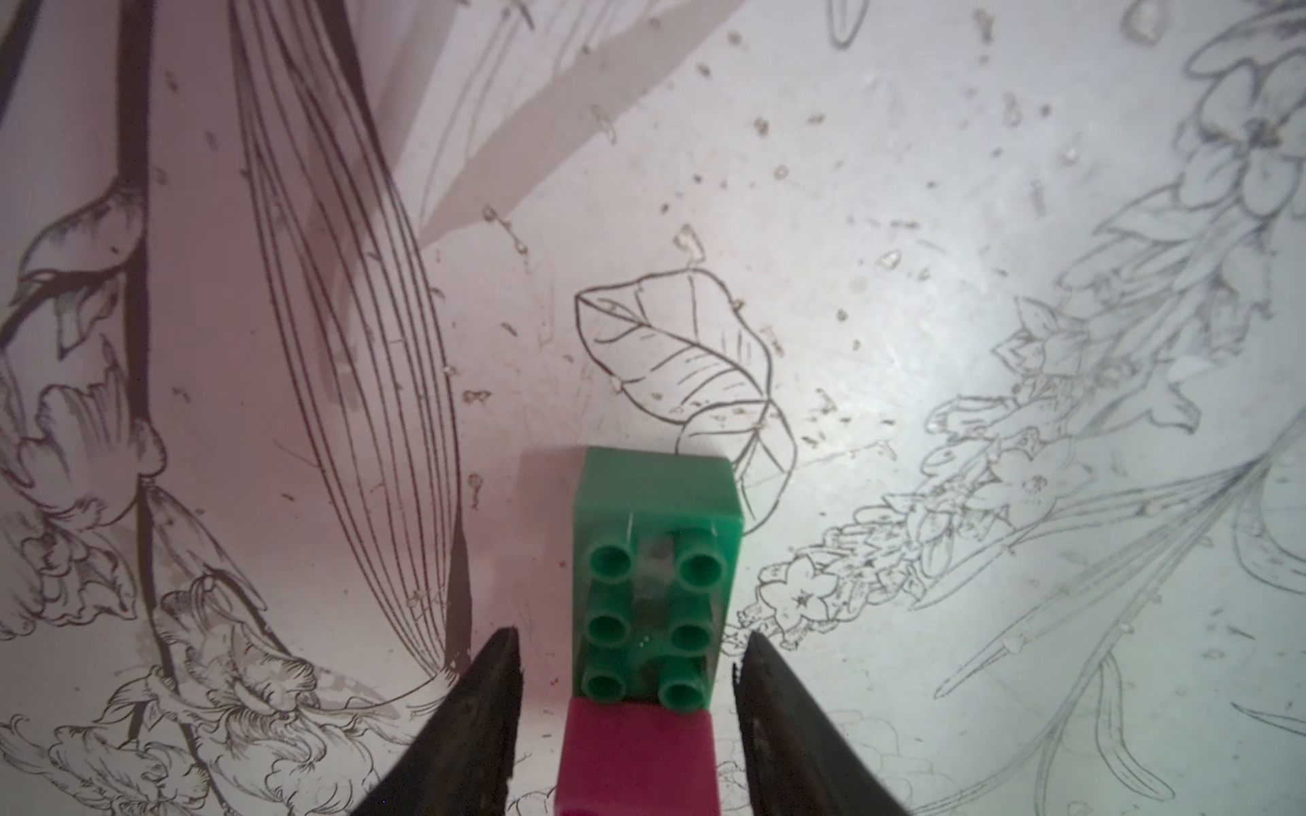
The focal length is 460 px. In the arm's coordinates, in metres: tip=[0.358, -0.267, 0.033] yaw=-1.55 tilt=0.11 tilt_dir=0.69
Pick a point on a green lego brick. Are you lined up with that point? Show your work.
Green lego brick: at (658, 566)
Where the gripper would land: (638, 579)
Gap right in the picture ~ 0.004 m
Gap up in the picture ~ 0.023 m
Picture right, in the arm's axes = (cos(yaw), sin(yaw)) = (cos(-1.55), sin(-1.55)) = (0.021, -1.000)
Picture up, in the arm's axes = (-sin(yaw), cos(yaw)) = (1.000, 0.021)
Move = gap right * picture right + gap up * picture up = 0.004 * (0.021, -1.000) + 0.023 * (1.000, 0.021) = (0.023, -0.004) m
Goal = tip + move = (0.358, -0.267) + (0.023, -0.004) = (0.381, -0.271) m
Length of the move = sqrt(0.023**2 + (-0.004)**2) = 0.023 m
Lined up (within 0.02 m)? 0.023 >= 0.02, so no
